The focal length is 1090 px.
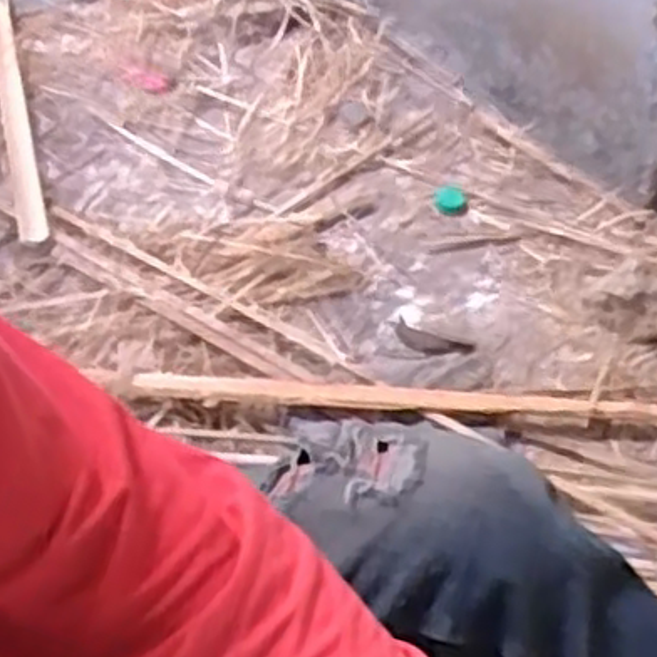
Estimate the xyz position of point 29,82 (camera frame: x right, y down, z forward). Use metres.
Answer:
(-0.345, -0.285, 1.285)

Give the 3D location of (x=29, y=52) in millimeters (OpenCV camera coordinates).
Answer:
(-353, -327, 1313)

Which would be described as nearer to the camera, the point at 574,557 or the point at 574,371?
the point at 574,557

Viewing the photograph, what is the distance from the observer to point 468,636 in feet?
1.921

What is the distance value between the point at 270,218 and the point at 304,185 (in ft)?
0.220

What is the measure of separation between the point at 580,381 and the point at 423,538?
1.670 feet

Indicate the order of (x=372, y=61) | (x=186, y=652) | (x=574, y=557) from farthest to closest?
(x=372, y=61) > (x=574, y=557) > (x=186, y=652)

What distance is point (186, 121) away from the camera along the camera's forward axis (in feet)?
4.143

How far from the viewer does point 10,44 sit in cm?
130.2

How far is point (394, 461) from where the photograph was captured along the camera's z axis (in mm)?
599

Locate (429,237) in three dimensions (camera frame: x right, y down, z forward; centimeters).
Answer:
(10.6, -9.5, 113.3)

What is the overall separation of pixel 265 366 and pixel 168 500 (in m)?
0.608

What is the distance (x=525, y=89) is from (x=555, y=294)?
0.253 m

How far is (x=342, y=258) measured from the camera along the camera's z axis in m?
1.121

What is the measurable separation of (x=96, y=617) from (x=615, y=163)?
90.8 centimetres

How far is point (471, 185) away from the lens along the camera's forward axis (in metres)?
1.202

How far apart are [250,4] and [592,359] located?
0.617m

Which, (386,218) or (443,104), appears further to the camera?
(443,104)

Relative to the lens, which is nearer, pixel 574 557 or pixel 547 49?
pixel 574 557

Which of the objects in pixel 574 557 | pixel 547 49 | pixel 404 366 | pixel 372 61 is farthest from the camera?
pixel 372 61

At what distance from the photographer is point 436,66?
130.5 cm

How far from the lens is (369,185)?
1.186 meters

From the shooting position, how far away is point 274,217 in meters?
1.135
